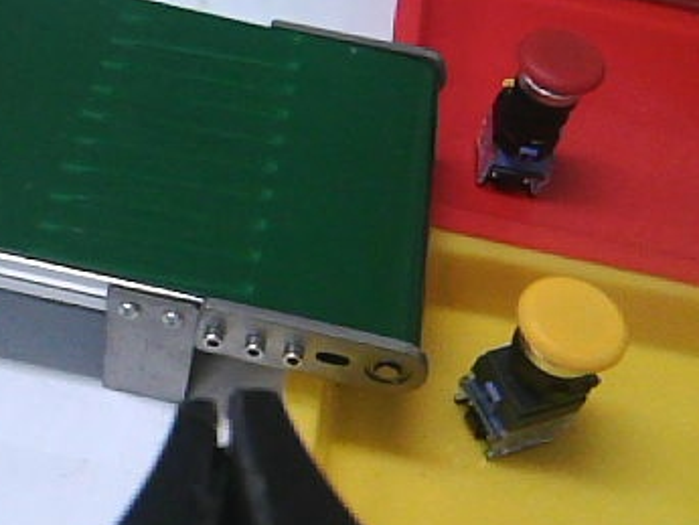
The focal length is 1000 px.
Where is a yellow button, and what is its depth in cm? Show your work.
Location: (568, 321)
Edges: (519, 327), (625, 327)
Size in the image = 625 - 519 = 106 px
Physical size ~ 3.6 cm
Depth = focal length * physical size / size in the image = 1000 * 3.6 / 106 = 34.0 cm
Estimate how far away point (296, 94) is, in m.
0.411
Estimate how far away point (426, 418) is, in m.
0.401
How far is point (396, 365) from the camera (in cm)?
34.3
